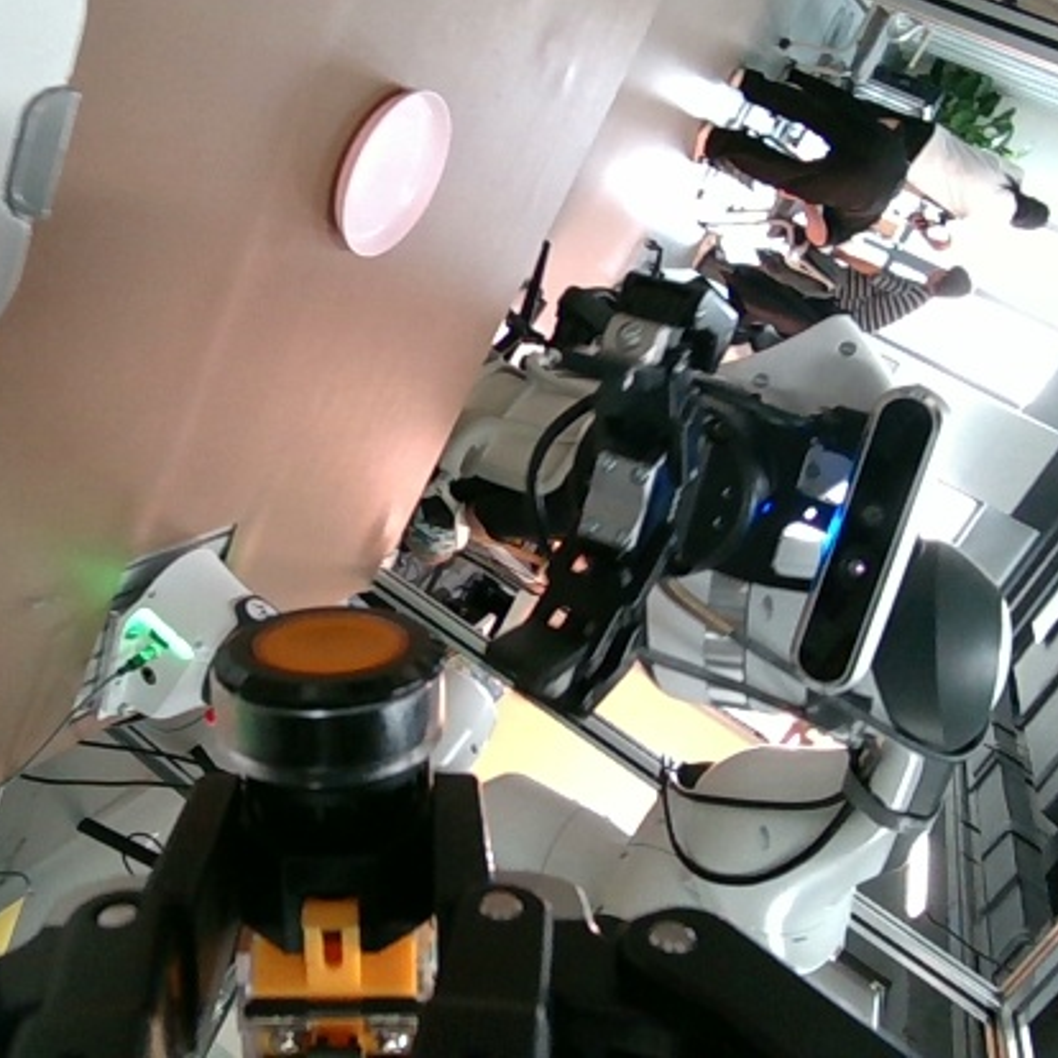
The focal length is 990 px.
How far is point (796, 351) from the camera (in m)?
0.359
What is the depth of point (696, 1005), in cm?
9.8
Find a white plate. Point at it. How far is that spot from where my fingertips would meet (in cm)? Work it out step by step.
Where the fingertips would meet: at (337, 830), depth ≈ 16.4 cm
White plate: at (394, 162), depth ≈ 106.6 cm
Forward = object depth - fingertip depth = 106.6 - 16.4 = 90.2 cm
Right of the fingertips ≈ 0.6 cm
Down from the fingertips ≈ -37.8 cm
Total distance = √(forward² + right² + down²) = √(90.2² + 0.6² + (-37.8)²) = 97.8 cm
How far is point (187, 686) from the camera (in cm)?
109.5
